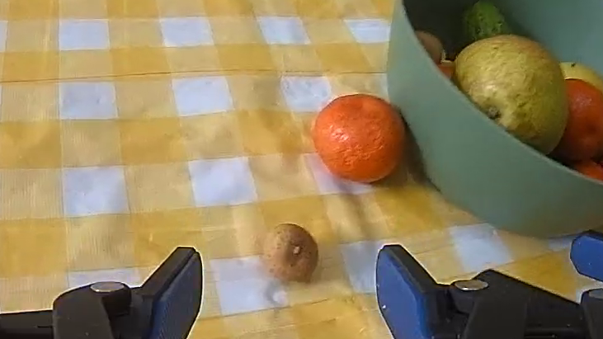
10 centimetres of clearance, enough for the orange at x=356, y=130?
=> yes
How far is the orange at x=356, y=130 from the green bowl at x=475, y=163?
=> Around 5.8 centimetres, point to point.
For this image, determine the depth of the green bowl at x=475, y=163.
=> 27.0 centimetres from the camera.
